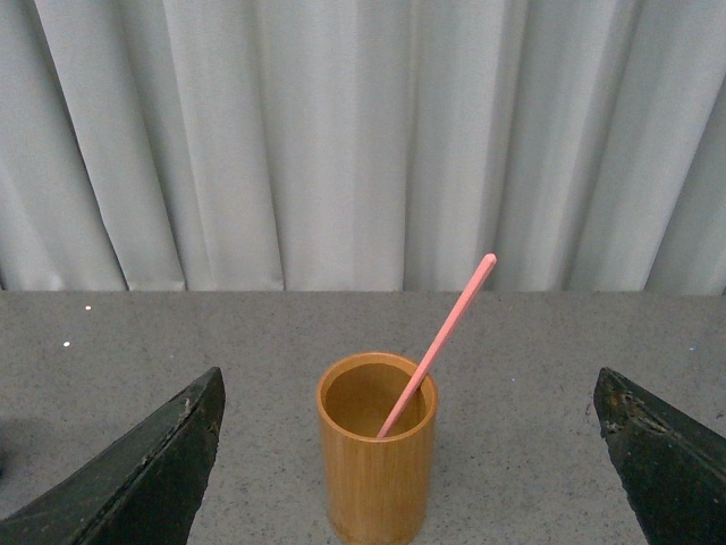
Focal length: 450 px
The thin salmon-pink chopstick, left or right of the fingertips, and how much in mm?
right: 46 mm

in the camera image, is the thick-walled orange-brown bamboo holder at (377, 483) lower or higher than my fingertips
lower

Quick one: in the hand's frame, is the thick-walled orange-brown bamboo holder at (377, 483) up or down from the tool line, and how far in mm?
down: 187 mm

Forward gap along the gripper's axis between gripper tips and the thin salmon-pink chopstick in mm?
166 mm

